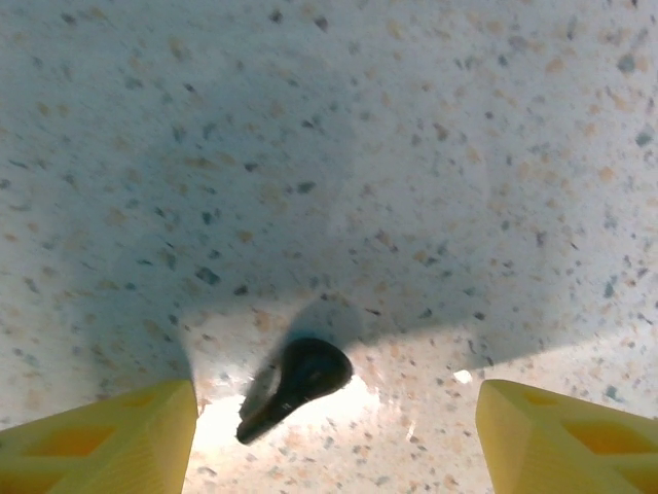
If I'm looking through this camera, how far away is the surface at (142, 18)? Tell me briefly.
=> 7.2 centimetres.
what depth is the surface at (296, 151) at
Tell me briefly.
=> Maybe 8.2 centimetres.
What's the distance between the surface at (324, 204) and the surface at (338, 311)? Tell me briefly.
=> About 2.5 centimetres, straight-line.
